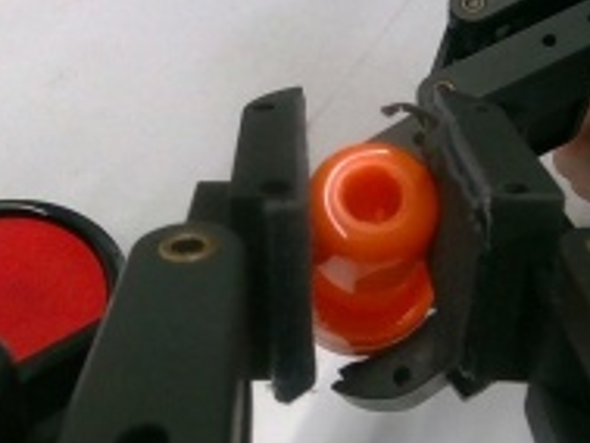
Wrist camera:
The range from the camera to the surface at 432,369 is 0.106 m.
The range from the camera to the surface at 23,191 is 0.218 m.
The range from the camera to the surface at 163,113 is 0.247 m.
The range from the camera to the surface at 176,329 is 0.062 m.
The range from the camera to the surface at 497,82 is 0.129 m.
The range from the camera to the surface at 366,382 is 0.109 m.
